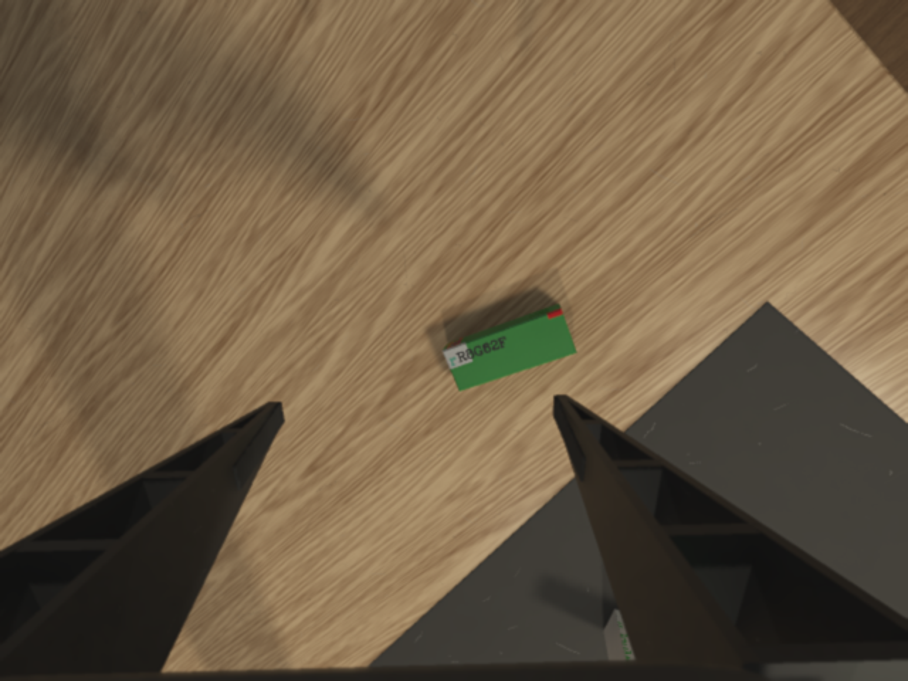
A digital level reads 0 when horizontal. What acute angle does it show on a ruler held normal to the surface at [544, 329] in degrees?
About 90 degrees
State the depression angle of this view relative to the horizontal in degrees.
About 73 degrees
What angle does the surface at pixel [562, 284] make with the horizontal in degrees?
About 0 degrees
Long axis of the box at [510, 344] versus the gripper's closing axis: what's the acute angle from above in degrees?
About 21 degrees
